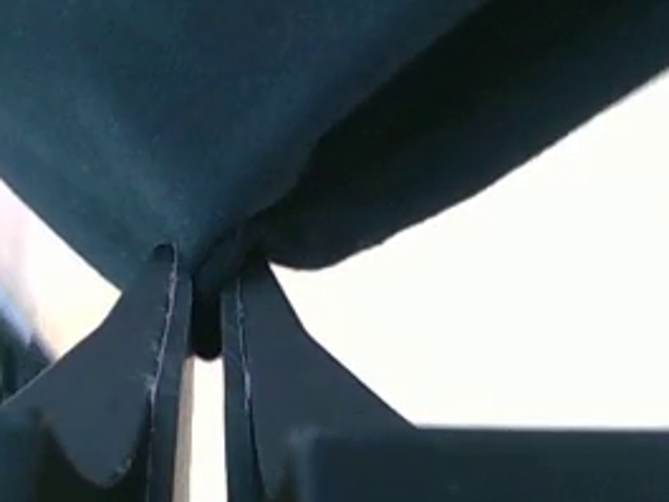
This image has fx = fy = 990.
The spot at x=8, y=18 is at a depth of 18.6 cm.
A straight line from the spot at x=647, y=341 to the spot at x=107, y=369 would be 26.1 cm long.
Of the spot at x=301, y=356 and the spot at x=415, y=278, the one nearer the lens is the spot at x=301, y=356.
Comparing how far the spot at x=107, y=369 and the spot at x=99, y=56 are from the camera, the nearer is the spot at x=107, y=369.
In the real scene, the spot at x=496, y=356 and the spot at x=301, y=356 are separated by 28.1 cm, point to point.
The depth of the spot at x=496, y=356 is 37.0 cm.
